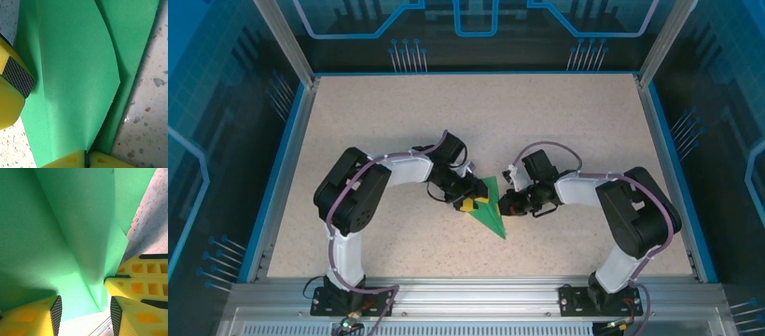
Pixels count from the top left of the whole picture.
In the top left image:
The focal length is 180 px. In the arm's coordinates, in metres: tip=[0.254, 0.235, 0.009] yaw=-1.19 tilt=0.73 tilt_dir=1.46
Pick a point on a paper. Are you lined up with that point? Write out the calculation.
Paper: at (71, 65)
Going straight down, the gripper lands at: (92, 158)
Error right in the image ≈ -0.006 m
Error up in the image ≈ 0.049 m
Image right, in the arm's axes = (cos(yaw), sin(yaw)) = (cos(-1.19), sin(-1.19)) = (0.372, -0.928)
Image up, in the arm's axes = (-sin(yaw), cos(yaw)) = (0.928, 0.372)
Move = error right × image right + error up × image up = -0.006 × (0.372, -0.928) + 0.049 × (0.928, 0.372) = (0.043, 0.024) m
Goal = tip + move = (0.254, 0.235) + (0.043, 0.024) = (0.297, 0.259) m
Distance to move = √(0.043² + 0.024²) = 0.049 m
Lined up (within 0.02 m)? 0.049 ≥ 0.02, so no
